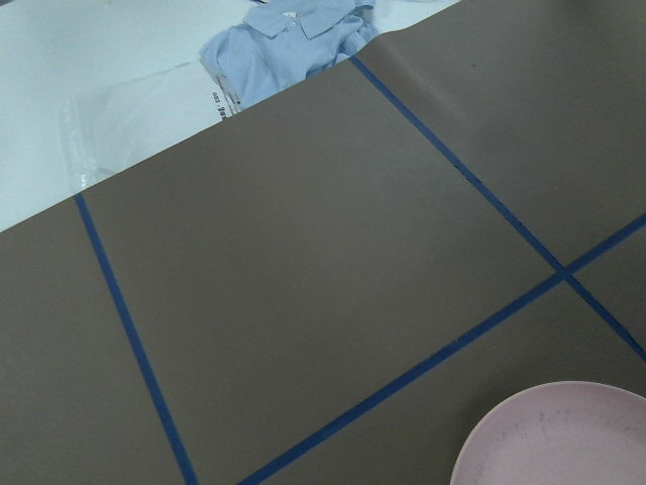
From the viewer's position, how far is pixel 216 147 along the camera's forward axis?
1.727ft

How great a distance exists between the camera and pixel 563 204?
476 millimetres

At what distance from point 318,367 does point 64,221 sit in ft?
1.003

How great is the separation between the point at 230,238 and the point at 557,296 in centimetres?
31.5

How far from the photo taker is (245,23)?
0.660 m

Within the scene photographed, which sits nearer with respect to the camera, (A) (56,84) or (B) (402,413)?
(B) (402,413)

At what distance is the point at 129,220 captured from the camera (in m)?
0.485

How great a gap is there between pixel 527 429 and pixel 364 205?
249 millimetres

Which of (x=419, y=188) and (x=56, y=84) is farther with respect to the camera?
(x=56, y=84)

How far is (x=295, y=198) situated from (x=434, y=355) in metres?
0.208

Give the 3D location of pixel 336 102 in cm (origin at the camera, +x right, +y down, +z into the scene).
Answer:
(1.5, -16.7, 55.1)

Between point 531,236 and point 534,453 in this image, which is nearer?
point 534,453

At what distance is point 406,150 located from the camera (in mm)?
515

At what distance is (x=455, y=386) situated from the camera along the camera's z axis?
398mm

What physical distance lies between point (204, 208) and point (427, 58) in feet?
1.086

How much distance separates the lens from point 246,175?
50.7 centimetres

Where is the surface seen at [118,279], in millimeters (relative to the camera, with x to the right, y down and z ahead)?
(-198, 33, 454)

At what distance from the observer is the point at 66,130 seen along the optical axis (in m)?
0.561

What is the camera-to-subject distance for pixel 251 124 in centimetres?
54.0

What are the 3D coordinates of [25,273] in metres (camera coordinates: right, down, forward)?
(-0.293, 0.028, 0.461)

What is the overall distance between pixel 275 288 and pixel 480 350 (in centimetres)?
19.3

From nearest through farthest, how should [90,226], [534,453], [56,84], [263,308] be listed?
[534,453]
[263,308]
[90,226]
[56,84]

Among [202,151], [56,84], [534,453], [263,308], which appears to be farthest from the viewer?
[56,84]
